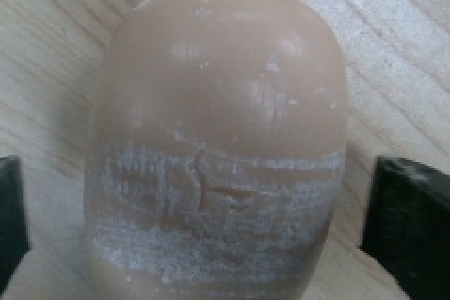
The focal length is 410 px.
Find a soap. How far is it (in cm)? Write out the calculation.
Position in the image: (215, 163)
Endpoints: (88, 156), (339, 181)
Span in pixels = √((339 − 88)² + (181 − 156)²) = 252 px
Actual span ≈ 4.8 cm
Depth = focal length × actual span ÷ span in pixels = 410 × 4.8 ÷ 252 = 7.8 cm
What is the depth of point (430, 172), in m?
0.080
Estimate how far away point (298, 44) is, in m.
0.071
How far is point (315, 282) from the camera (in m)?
0.121
